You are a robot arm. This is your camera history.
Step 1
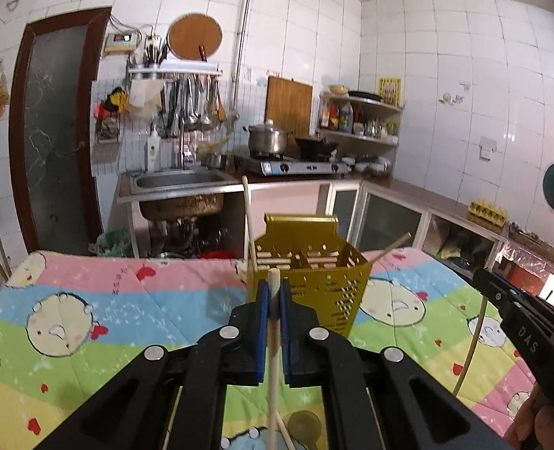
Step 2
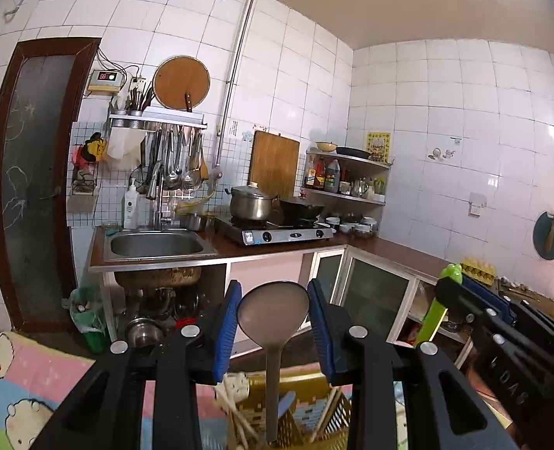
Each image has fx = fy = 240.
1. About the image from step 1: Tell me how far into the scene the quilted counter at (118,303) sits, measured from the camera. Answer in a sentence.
It's about 31.6 centimeters away.
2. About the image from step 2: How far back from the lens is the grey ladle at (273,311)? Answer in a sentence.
The grey ladle at (273,311) sits about 10.7 centimeters away.
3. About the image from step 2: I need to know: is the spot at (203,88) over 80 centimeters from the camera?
Yes.
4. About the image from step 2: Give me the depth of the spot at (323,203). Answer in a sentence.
That's 214.4 centimeters.
